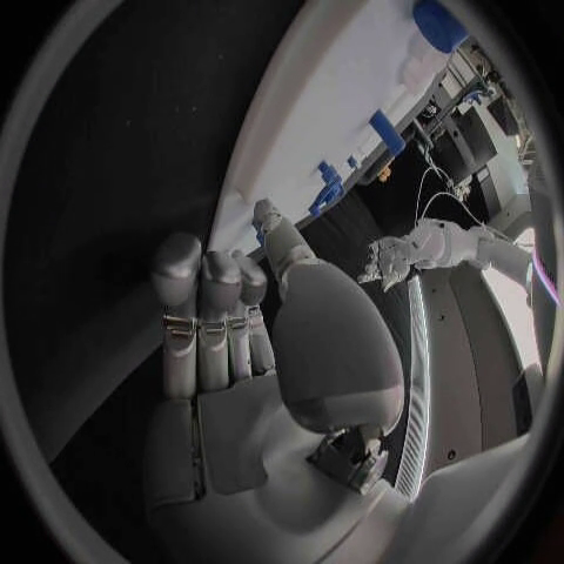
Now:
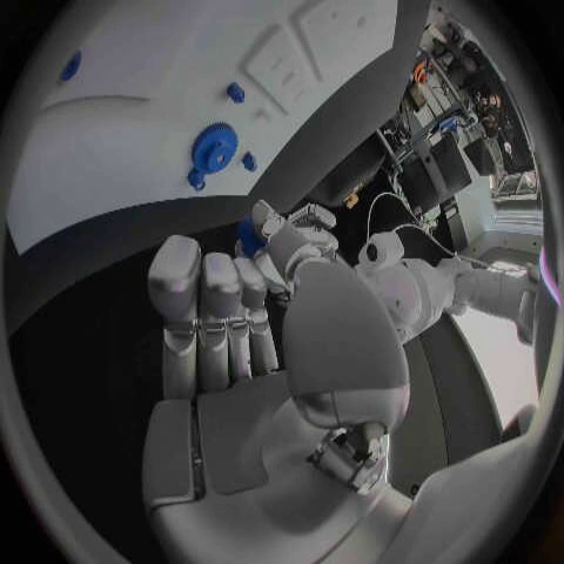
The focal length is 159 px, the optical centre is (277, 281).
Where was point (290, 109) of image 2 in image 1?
[368, 151]
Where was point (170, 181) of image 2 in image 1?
[301, 211]
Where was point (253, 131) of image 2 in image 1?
[346, 170]
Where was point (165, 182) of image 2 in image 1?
[299, 213]
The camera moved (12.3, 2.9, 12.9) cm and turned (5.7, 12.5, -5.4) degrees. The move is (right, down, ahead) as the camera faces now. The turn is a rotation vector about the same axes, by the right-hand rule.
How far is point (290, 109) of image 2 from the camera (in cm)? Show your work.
In image 1: (368, 151)
Lens distortion: too large to triangulate
Depth by eye ≈ 17.6 cm
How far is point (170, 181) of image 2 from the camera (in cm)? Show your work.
In image 1: (301, 211)
Lens distortion: too large to triangulate
Depth by eye ≈ 15.7 cm
